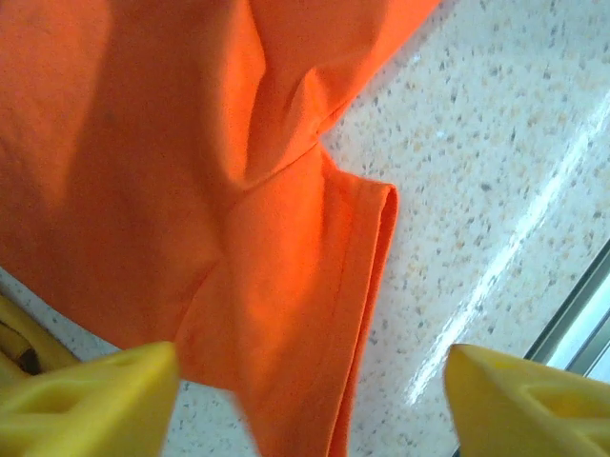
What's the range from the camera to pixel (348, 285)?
189mm
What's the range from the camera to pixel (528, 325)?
189mm
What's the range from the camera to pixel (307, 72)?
185mm
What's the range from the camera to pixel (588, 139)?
181mm
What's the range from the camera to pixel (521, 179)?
187mm
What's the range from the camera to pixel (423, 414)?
200mm
